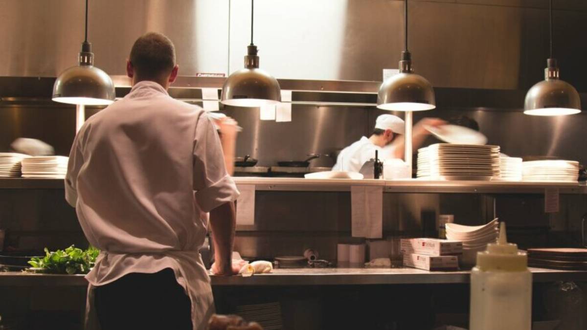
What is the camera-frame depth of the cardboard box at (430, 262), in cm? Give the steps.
Opposite edges: (402, 261), (458, 264)
Physical size parallel to the image plane ≈ 30.2 cm
Apparent size = √((458 - 402)² + (264 - 261)²) = 56 px
Focal length ≈ 620 px
Depth = focal length × physical size / apparent size = 620 × 30.2 / 56 = 334.4 cm
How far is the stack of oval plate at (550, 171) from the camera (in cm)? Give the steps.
Opposite edges: (521, 171), (579, 171)
Physical size parallel to the image plane ≈ 39.0 cm
Apparent size = 579 - 521 = 58 px
Depth = focal length × physical size / apparent size = 620 × 39.0 / 58 = 416.9 cm
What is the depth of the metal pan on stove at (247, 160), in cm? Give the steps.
Opposite edges: (235, 161), (258, 160)
Physical size parallel to the image plane ≈ 19.3 cm
Apparent size = √((258 - 235)² + (161 - 160)²) = 23 px
Depth = focal length × physical size / apparent size = 620 × 19.3 / 23 = 520.3 cm
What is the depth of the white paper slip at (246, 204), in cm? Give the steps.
Opposite edges: (246, 184), (245, 226)
Physical size parallel to the image plane ≈ 25.3 cm
Apparent size = √((246 - 245)² + (226 - 184)²) = 42 px
Depth = focal length × physical size / apparent size = 620 × 25.3 / 42 = 373.5 cm
